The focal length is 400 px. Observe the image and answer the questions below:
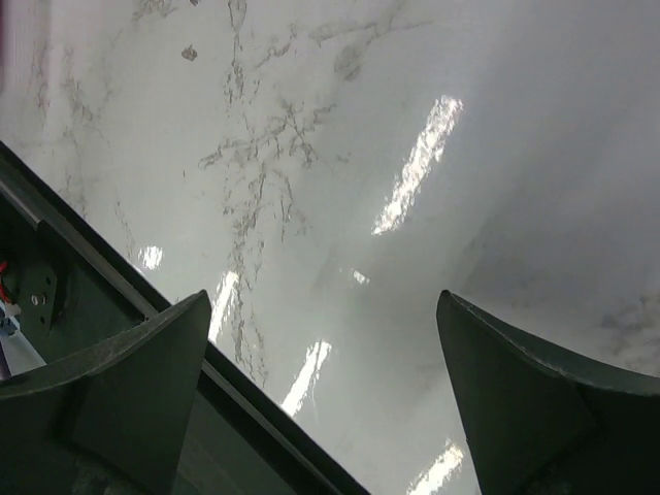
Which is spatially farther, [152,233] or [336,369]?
[152,233]

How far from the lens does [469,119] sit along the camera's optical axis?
142 mm

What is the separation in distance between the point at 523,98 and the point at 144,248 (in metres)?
0.222

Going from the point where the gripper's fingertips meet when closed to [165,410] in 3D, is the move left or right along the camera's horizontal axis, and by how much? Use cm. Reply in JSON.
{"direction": "left", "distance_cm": 4.2}

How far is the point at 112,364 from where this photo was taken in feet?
0.277

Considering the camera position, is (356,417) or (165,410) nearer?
(165,410)

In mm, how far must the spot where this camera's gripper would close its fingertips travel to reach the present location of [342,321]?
40

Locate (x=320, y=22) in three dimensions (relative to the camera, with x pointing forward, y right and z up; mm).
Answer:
(165, -3, 93)

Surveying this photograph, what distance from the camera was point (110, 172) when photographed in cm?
25.8

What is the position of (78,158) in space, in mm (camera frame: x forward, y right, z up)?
(273, -171, 62)

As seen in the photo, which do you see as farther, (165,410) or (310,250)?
(310,250)

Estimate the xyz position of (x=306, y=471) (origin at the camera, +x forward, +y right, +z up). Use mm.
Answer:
(219, -12, -122)

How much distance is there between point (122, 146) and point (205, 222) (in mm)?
81

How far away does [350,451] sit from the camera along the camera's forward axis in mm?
197

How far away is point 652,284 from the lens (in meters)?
0.124

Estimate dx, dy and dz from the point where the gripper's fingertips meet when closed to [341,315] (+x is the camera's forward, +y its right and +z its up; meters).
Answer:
(0.036, 0.008, -0.010)

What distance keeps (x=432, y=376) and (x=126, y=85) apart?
0.230 meters

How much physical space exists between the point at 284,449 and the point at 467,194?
171 millimetres

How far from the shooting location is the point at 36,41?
0.274 metres

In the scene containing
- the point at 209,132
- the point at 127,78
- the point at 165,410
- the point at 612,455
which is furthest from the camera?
the point at 127,78

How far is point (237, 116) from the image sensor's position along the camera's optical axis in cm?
19.6

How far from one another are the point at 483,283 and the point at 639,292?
4.7 centimetres

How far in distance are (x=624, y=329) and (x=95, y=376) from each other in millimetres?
151

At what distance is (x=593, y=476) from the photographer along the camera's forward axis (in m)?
0.066

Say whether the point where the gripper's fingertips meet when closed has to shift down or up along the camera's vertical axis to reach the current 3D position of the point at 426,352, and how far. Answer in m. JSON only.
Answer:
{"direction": "down", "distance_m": 0.022}

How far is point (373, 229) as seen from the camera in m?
0.169

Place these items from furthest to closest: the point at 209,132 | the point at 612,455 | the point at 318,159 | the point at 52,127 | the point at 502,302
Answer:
the point at 52,127, the point at 209,132, the point at 318,159, the point at 502,302, the point at 612,455
